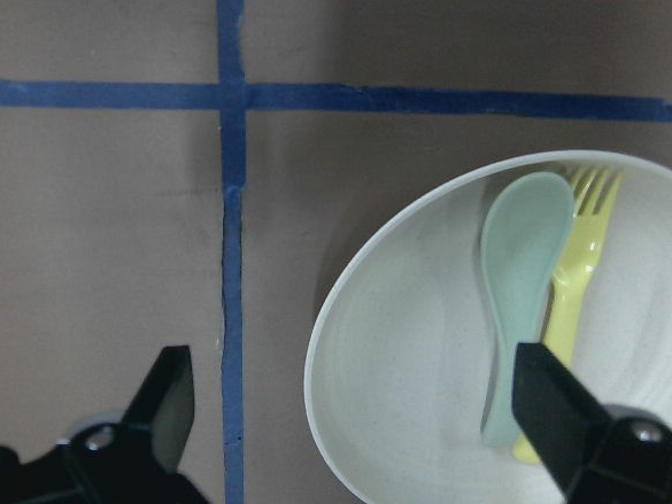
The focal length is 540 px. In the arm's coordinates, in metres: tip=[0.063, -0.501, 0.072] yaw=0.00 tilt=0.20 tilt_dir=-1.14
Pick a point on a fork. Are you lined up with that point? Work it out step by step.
Fork: pixel (594, 185)
Going straight down, the gripper lands at: (327, 245)
Offset right in the image ~ 0.107 m
Offset up in the image ~ 0.027 m
Image right, in the arm's axes = (cos(yaw), sin(yaw)) = (cos(0.00), sin(0.00)) = (1.000, 0.000)
Image up, in the arm's axes = (-sin(yaw), cos(yaw)) = (0.000, 1.000)
Move = offset right * image right + offset up * image up = 0.107 * (1.000, 0.000) + 0.027 * (0.000, 1.000) = (0.107, 0.027) m
New position = tip + move = (0.063, -0.501) + (0.107, 0.027) = (0.170, -0.474) m
Distance to move = sqrt(0.107**2 + 0.027**2) = 0.110 m
Lined up (within 0.02 m)? 0.110 >= 0.02, so no
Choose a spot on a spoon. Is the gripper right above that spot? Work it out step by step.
Spoon: pixel (527, 223)
Going straight down, the gripper lands at: (327, 245)
Offset right in the image ~ 0.079 m
Offset up in the image ~ 0.014 m
Image right, in the arm's axes = (cos(yaw), sin(yaw)) = (cos(0.00), sin(0.00)) = (1.000, 0.000)
Image up, in the arm's axes = (-sin(yaw), cos(yaw)) = (0.000, 1.000)
Move = offset right * image right + offset up * image up = 0.079 * (1.000, 0.000) + 0.014 * (0.000, 1.000) = (0.079, 0.014) m
New position = tip + move = (0.063, -0.501) + (0.079, 0.014) = (0.142, -0.487) m
Distance to move = sqrt(0.079**2 + 0.014**2) = 0.080 m
Lined up (within 0.02 m)? 0.080 >= 0.02, so no
